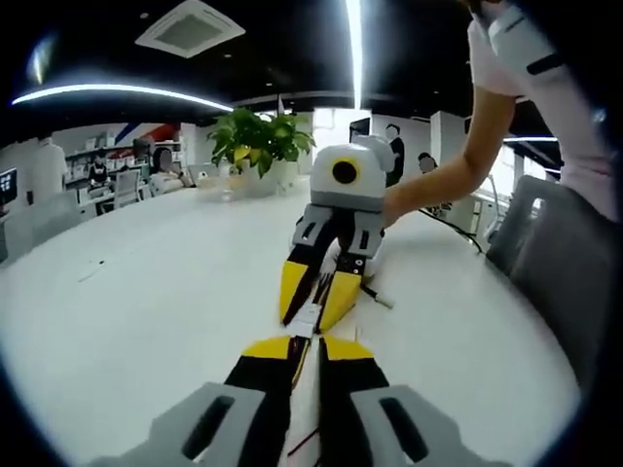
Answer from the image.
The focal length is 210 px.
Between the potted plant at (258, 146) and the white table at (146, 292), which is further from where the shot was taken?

the potted plant

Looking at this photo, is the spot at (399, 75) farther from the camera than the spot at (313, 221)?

yes

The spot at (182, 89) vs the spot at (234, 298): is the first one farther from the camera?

yes

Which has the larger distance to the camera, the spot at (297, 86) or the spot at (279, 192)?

the spot at (297, 86)

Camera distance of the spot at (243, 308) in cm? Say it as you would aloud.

sixteen centimetres

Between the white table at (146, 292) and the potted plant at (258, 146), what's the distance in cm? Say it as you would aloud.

fifty-four centimetres

